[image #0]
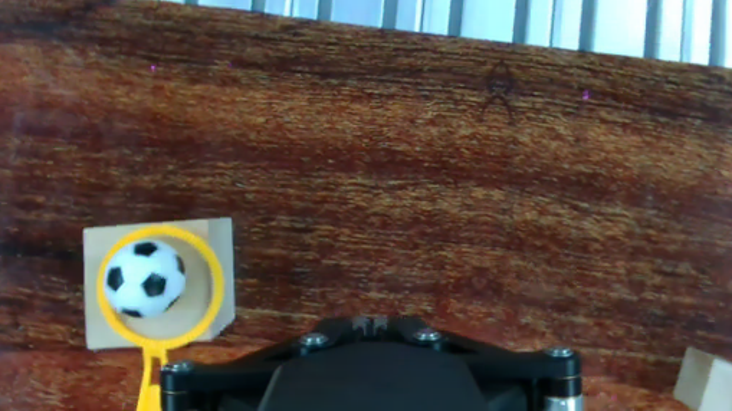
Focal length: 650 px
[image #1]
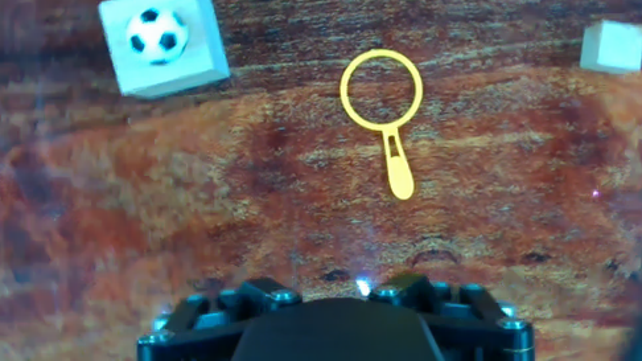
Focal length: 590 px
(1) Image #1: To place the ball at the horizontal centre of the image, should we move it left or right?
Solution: Right.
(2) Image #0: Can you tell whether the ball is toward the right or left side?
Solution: Left.
